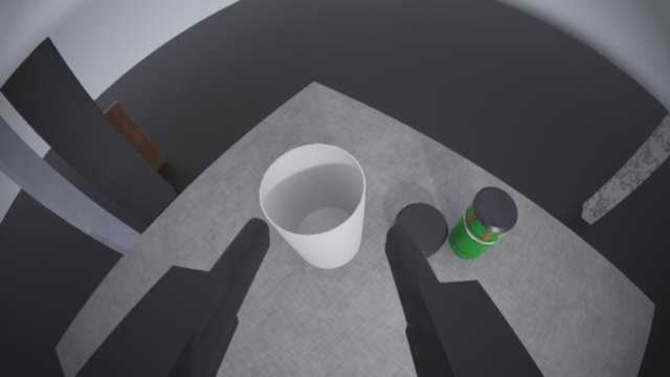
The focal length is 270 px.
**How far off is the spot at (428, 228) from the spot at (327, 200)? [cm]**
16.7 centimetres

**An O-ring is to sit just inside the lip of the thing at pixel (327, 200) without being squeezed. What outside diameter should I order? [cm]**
11.7 centimetres

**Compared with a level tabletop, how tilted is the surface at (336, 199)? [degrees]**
87 deg

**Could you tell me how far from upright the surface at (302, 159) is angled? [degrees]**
2 deg

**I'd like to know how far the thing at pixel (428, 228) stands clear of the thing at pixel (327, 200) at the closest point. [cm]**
4.8 centimetres

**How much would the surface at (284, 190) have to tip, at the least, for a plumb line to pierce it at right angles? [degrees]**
88 deg

